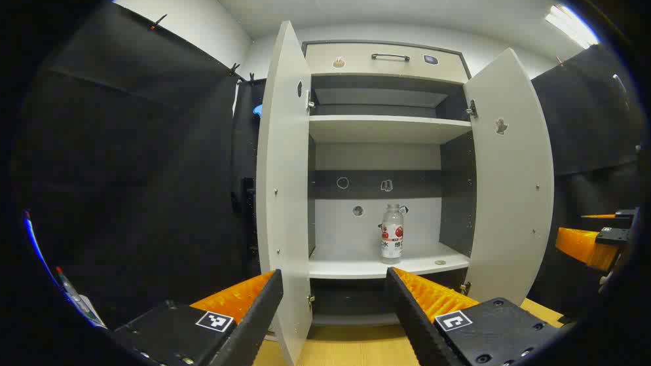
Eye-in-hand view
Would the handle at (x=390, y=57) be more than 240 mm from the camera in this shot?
Yes.
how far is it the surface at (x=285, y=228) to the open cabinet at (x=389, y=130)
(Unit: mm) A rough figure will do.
432 mm.
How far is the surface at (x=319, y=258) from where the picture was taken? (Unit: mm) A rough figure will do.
603 mm.
